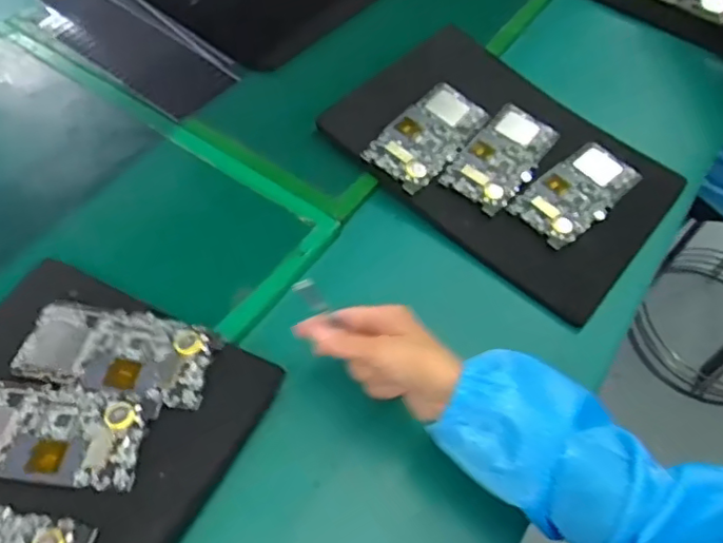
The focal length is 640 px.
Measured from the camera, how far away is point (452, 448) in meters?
0.464

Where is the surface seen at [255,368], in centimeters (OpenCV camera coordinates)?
(-8.6, 7.9, 52.5)

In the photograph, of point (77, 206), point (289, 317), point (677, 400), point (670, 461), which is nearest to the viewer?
point (289, 317)

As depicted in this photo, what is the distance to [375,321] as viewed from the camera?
1.627ft

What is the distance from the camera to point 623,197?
67.2 centimetres

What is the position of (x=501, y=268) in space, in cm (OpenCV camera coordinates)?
(13.6, -0.3, 61.7)

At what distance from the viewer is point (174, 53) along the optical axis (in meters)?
0.772

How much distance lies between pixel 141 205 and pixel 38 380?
8.20 inches

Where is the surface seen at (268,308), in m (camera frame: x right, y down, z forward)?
(-0.083, 0.033, 0.569)

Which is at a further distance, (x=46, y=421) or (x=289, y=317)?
(x=289, y=317)

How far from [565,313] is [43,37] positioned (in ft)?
2.160

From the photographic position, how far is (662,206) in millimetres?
679

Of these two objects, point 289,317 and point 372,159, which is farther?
point 372,159

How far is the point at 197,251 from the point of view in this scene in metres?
0.620

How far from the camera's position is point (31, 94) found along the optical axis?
0.706 meters

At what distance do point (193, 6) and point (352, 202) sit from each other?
1.234ft

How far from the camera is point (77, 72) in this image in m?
0.721

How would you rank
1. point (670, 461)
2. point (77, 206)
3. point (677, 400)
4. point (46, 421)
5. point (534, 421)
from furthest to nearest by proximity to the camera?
point (670, 461) → point (677, 400) → point (77, 206) → point (46, 421) → point (534, 421)

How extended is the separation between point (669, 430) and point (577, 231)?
3.530ft

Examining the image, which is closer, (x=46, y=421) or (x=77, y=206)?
(x=46, y=421)

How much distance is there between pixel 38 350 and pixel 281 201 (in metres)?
0.251

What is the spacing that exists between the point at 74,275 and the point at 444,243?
345mm

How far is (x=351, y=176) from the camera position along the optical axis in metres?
0.673
